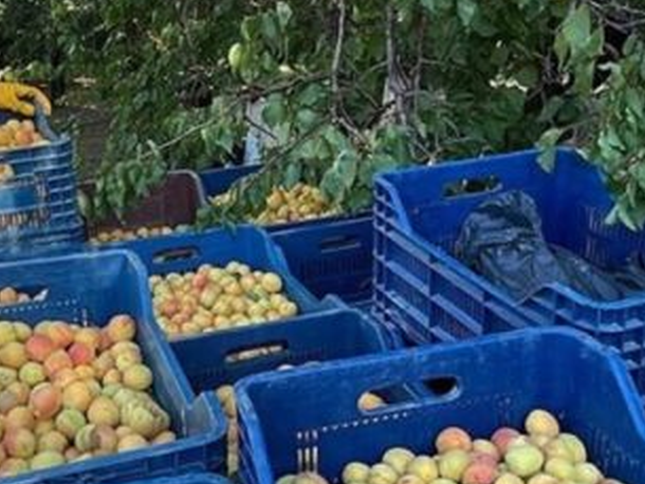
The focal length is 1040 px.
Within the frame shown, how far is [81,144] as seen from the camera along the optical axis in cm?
911

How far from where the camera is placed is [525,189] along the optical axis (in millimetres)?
3188

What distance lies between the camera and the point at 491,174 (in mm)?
3116

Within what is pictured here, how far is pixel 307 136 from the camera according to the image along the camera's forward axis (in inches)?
146

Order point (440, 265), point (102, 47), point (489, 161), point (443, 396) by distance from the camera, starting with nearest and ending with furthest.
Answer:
point (443, 396) < point (440, 265) < point (489, 161) < point (102, 47)

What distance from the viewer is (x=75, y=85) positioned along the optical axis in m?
11.2

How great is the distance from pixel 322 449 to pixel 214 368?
2.73 feet

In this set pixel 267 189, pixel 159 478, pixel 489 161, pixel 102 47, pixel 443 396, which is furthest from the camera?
pixel 102 47

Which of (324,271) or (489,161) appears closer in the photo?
(489,161)

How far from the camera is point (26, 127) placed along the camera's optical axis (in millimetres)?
3545

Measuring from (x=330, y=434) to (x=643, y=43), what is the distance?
154cm

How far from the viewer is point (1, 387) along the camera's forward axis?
2.35 m

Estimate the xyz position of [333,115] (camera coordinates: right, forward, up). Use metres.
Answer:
(0.04, 3.82, 0.47)

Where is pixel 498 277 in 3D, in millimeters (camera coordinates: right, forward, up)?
(423, 2547, -87)

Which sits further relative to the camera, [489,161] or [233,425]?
[489,161]

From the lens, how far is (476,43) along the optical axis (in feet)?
13.2

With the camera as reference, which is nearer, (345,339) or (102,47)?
(345,339)

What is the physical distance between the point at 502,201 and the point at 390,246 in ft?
1.11

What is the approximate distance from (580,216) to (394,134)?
2.35ft

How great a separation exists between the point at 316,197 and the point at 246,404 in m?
2.59

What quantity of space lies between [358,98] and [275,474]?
2.30 m

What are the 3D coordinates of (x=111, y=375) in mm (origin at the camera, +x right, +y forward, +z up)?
(-488, 2368, -307)

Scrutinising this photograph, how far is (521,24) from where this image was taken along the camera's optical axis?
3.70 metres
